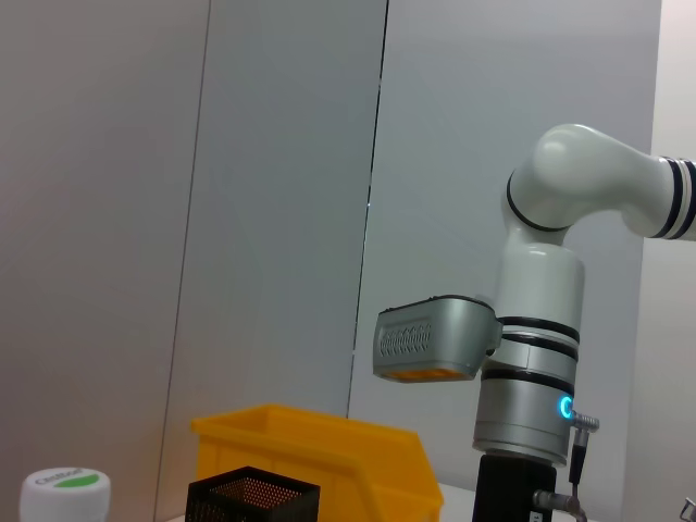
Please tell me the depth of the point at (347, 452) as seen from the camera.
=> About 697 millimetres.
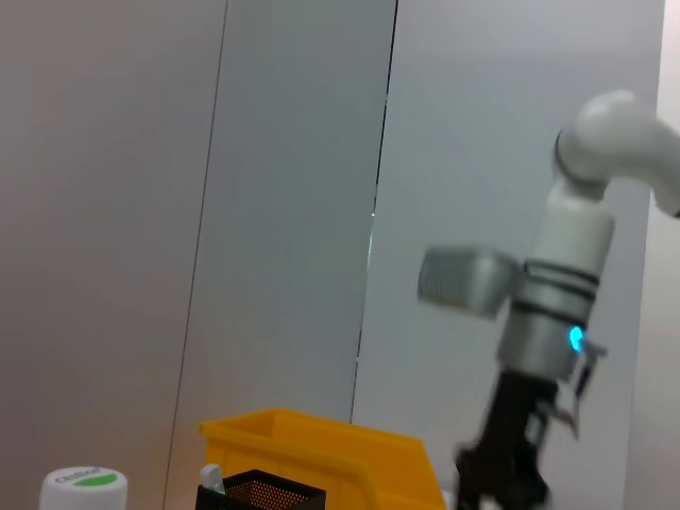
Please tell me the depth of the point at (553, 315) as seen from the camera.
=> About 509 millimetres.
